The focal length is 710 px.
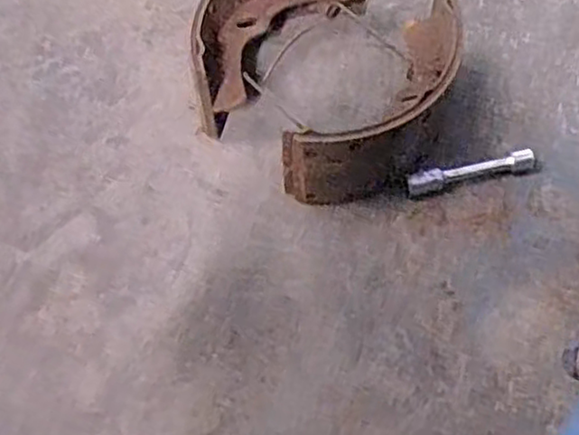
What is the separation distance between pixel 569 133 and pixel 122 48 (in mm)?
549

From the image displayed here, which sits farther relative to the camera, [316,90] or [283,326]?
[316,90]

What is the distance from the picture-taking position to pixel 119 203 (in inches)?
30.61

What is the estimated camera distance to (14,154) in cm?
80.0

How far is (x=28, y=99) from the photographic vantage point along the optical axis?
833 millimetres

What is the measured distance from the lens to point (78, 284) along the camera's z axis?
0.741 m

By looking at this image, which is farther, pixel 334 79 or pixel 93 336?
pixel 334 79

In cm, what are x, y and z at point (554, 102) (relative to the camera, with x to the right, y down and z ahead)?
(32.2, -13.9, 83.6)

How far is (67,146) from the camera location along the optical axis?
808 millimetres

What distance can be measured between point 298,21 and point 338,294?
0.364 metres

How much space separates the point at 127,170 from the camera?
2.622 ft

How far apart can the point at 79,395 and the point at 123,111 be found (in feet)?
1.054

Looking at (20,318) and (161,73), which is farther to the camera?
(161,73)

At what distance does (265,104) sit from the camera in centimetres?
82.2

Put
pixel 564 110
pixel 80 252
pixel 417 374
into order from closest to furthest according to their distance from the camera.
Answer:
pixel 417 374 → pixel 80 252 → pixel 564 110

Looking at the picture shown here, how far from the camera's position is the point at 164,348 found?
708 millimetres

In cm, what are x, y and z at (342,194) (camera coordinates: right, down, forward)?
(5.6, -2.4, 72.7)

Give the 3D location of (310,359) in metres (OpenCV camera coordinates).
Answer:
(0.021, 0.136, 0.694)

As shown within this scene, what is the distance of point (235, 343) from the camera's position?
707mm

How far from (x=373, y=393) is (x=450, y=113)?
0.334m

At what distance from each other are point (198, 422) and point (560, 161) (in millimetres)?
487

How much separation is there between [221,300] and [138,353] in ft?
0.303

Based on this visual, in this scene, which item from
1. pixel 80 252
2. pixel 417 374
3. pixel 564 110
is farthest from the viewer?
pixel 564 110
